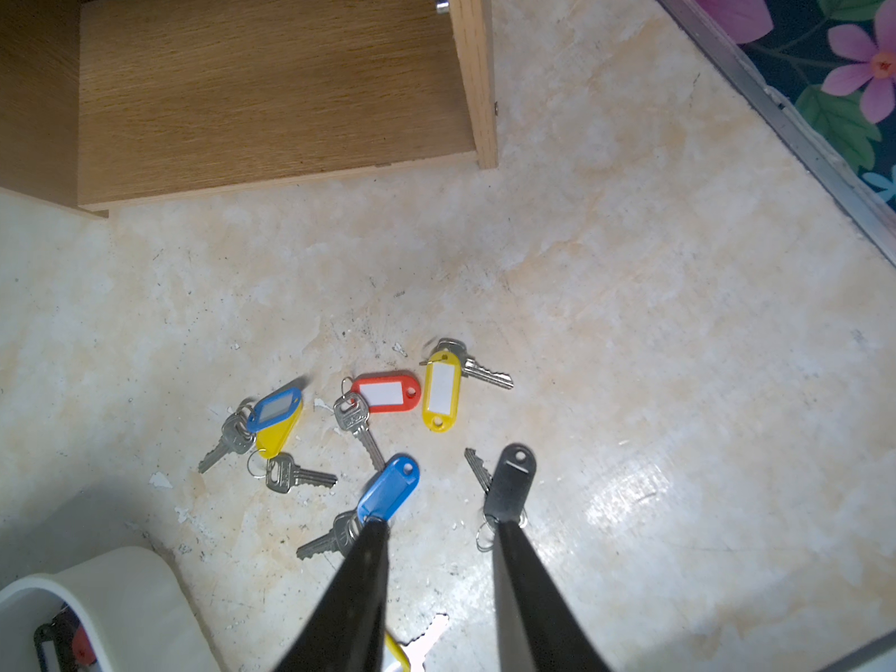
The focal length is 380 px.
Input: need to line the fingers up with the red-tagged key near (x=388, y=390), which way, left or right?
Output: left
Input: Is the small silver metal key near (x=351, y=407) within a radius of 36 cm around the gripper fingertips?
Output: yes
Input: Is the arm lined up on the yellow-tagged key near (x=444, y=365), give or take 1.7 cm?
Output: no
Input: Estimate how much forward motion is left before the fingertips draw even with the yellow-tagged key near (x=444, y=365). Give it in cm.
Output: 14.5
Input: What is the depth gap between the gripper fingertips and the red-tagged key near (x=388, y=390), along the approach direction only in cm?
Output: 14.4
